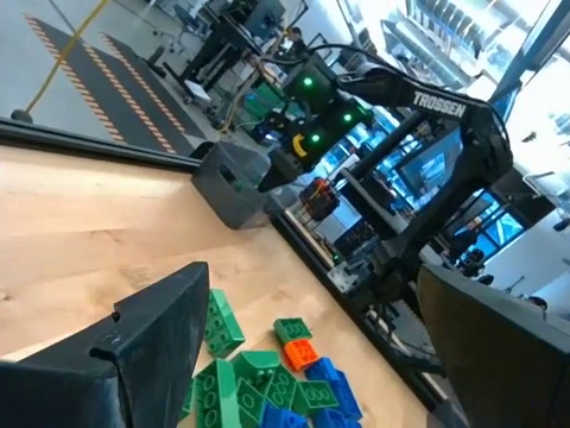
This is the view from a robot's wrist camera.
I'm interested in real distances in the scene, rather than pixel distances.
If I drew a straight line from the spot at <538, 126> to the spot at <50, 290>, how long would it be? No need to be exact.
5.1 meters.
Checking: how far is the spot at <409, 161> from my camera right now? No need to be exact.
1.3 meters.
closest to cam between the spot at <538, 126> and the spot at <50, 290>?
The spot at <50, 290>.
